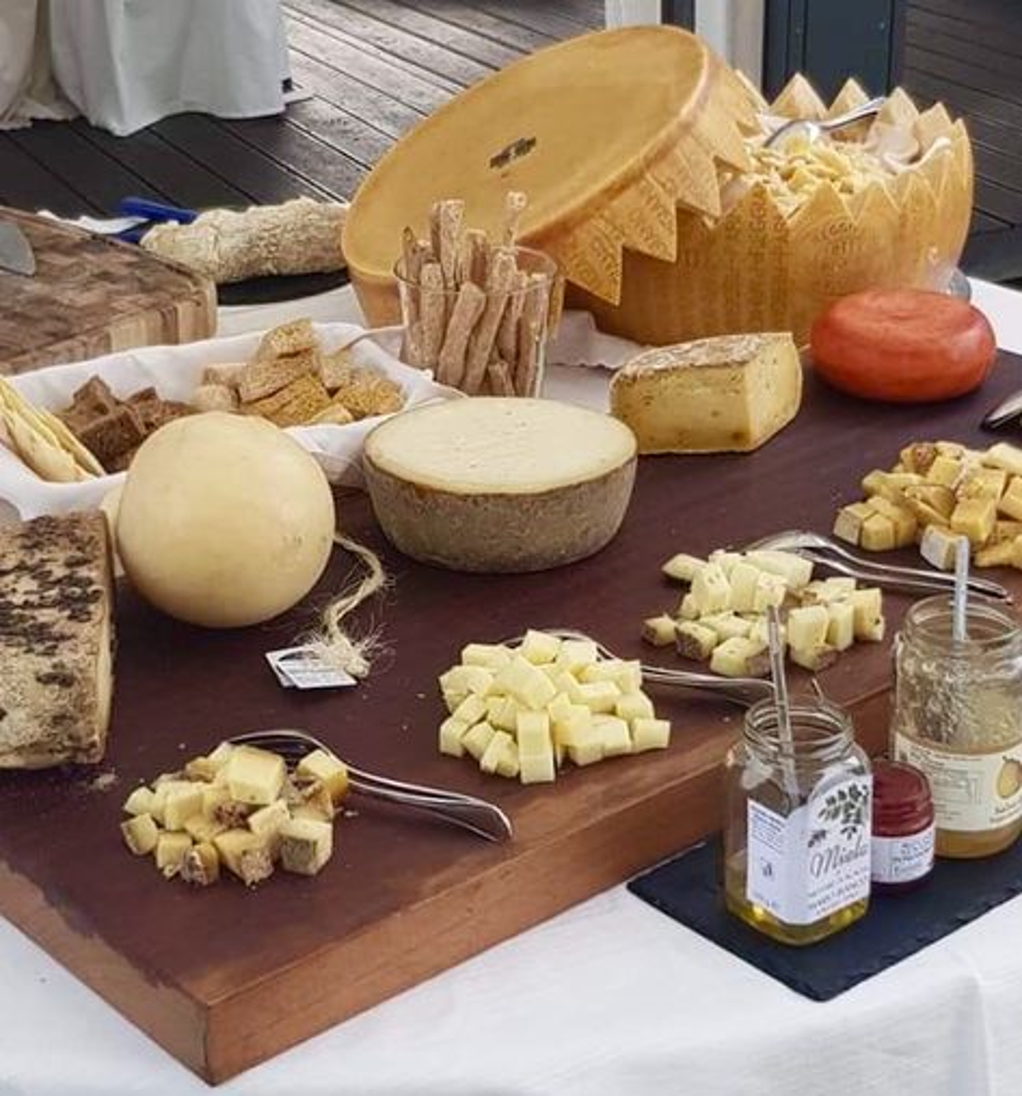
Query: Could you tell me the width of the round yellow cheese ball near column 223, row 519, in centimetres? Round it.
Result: I'd put it at 15 centimetres.
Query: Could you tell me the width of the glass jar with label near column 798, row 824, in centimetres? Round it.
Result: I'd put it at 9 centimetres.
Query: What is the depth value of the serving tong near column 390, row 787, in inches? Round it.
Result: 80 inches or so.
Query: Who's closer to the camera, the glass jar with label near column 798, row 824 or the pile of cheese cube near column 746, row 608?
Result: I'd say the glass jar with label.
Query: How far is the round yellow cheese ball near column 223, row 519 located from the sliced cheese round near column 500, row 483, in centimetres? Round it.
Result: My estimate is 23 centimetres.
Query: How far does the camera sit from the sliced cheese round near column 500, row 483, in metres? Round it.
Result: It's about 2.33 metres away.
